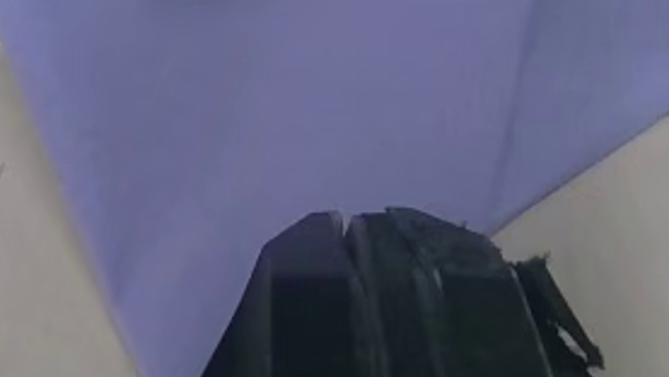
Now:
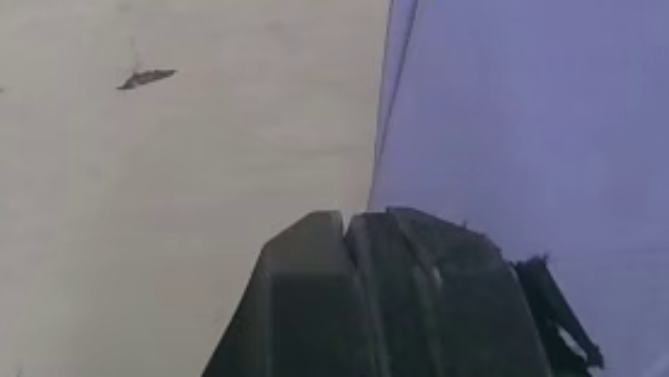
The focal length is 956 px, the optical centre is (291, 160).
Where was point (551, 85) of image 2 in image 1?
out of view
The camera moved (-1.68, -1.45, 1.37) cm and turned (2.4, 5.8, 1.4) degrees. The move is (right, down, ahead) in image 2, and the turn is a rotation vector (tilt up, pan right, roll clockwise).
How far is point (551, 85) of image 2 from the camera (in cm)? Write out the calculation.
In image 1: out of view, so can't triangulate
Depth ≈ 10.7 cm
